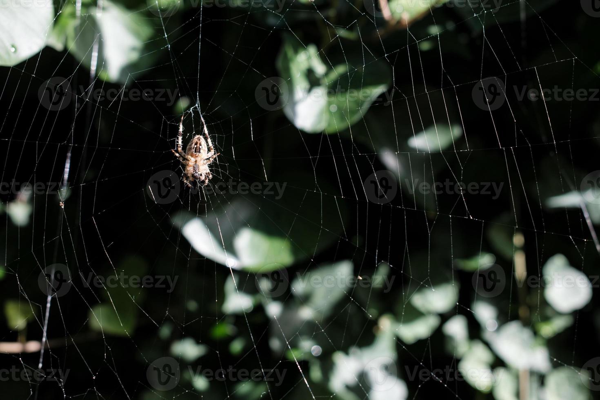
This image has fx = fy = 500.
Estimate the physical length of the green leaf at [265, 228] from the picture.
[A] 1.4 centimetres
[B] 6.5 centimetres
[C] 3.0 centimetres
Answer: B
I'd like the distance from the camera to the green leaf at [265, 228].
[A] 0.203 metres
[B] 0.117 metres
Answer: A
